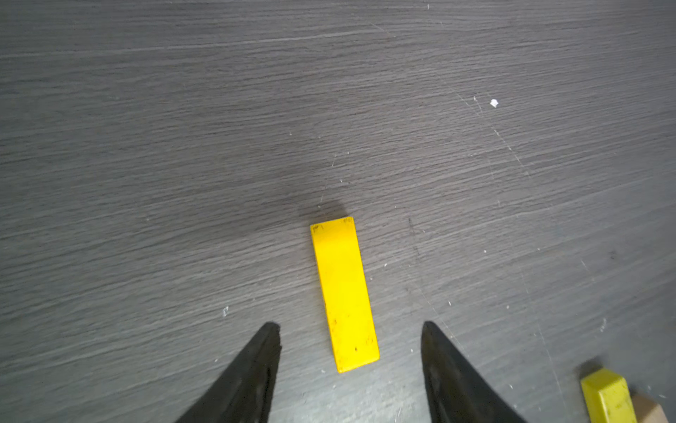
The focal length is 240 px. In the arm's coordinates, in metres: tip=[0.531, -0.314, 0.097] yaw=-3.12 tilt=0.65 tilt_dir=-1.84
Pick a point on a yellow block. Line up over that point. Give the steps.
Yellow block: at (334, 235)
Going straight down, the gripper lands at: (327, 306)
Offset right in the picture: about 0.004 m
Offset up in the picture: about 0.039 m
Picture right, in the arm's axes = (cos(yaw), sin(yaw)) = (cos(-3.12), sin(-3.12)) = (-1.000, -0.022)
Picture up, in the arm's axes = (-sin(yaw), cos(yaw)) = (0.022, -1.000)
Move = offset right * picture right + offset up * picture up = 0.004 * (-1.000, -0.022) + 0.039 * (0.022, -1.000) = (-0.003, -0.039) m
Goal = tip + move = (0.531, -0.314) + (-0.003, -0.039) = (0.528, -0.353) m
Distance to move = sqrt((-0.003)^2 + (-0.039)^2) = 0.039 m
Lined up before the move (within 0.02 m)? 0.039 >= 0.02, so no
